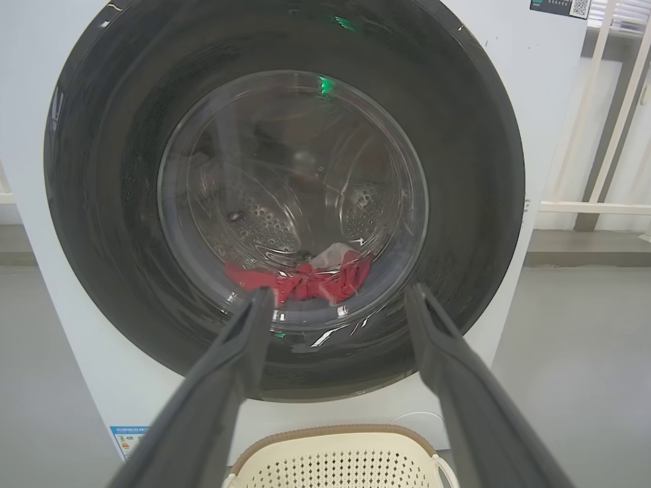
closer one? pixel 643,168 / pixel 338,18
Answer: The nearer one is pixel 338,18.
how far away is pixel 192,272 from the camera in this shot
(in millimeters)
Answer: It's about 428 millimeters away.
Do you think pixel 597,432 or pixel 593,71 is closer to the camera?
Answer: Pretty sure it's pixel 597,432.
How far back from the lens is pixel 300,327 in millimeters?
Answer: Estimated at 456 millimeters.
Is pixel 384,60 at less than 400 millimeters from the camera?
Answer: Yes
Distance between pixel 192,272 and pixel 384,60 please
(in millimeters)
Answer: Around 326 millimeters.
